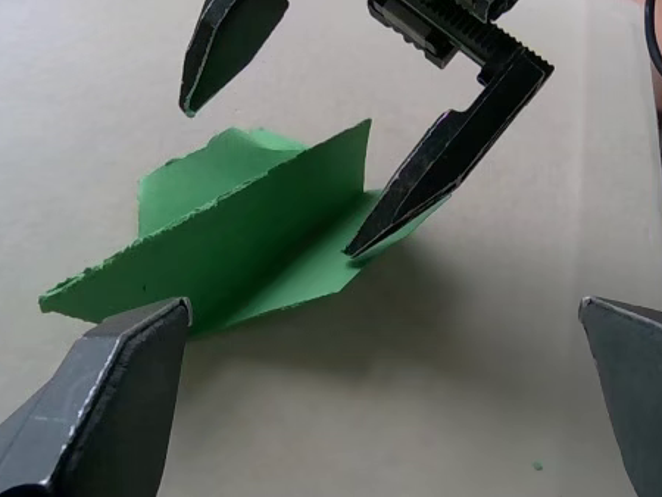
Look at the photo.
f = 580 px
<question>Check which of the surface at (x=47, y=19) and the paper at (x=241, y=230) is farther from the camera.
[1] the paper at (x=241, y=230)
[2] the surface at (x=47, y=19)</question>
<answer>[2]</answer>
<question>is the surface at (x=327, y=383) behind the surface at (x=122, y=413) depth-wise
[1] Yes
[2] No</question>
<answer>[1]</answer>
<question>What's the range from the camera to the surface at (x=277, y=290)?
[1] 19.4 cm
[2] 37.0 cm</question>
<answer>[1]</answer>
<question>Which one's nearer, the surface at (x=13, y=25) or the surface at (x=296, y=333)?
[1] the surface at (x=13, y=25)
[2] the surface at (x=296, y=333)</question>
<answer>[2]</answer>
